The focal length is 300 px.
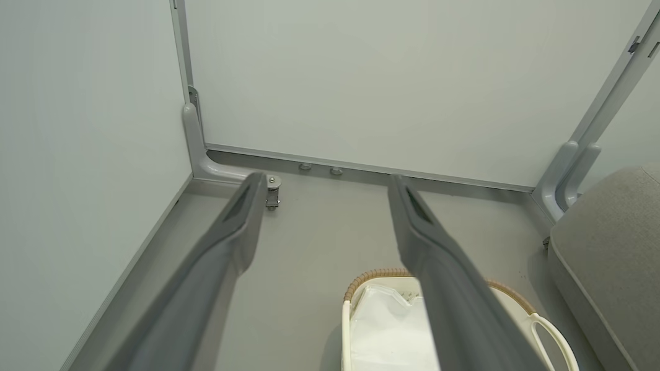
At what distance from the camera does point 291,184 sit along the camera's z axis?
35.53 inches

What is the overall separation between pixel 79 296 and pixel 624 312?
84.1 cm

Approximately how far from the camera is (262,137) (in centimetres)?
84.2

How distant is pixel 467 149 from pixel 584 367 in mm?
541

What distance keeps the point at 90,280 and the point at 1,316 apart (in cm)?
13.7

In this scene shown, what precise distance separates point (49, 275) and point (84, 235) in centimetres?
7.0

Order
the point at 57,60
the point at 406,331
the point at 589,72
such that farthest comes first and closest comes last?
the point at 589,72 → the point at 406,331 → the point at 57,60

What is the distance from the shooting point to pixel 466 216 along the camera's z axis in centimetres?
88.2

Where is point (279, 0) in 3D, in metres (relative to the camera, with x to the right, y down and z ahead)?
(-0.107, -0.400, 0.644)

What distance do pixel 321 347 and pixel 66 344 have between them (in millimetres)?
391

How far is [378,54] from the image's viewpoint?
0.704 metres

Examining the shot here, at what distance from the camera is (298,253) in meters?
0.709

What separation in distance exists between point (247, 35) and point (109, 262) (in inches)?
21.51

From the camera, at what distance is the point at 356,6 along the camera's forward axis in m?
0.647

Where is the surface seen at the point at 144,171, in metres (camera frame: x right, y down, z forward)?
(-0.338, -0.027, 0.537)

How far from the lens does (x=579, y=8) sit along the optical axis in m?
0.631

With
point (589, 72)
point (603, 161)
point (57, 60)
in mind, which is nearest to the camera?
point (57, 60)

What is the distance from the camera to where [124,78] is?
1.473 feet

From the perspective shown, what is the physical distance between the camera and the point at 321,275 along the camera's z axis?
0.670 metres

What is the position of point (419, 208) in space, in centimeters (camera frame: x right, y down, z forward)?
(2.9, 0.7, 10.0)

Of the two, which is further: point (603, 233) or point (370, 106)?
point (370, 106)

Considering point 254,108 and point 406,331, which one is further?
point 254,108

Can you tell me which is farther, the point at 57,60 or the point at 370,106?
the point at 370,106
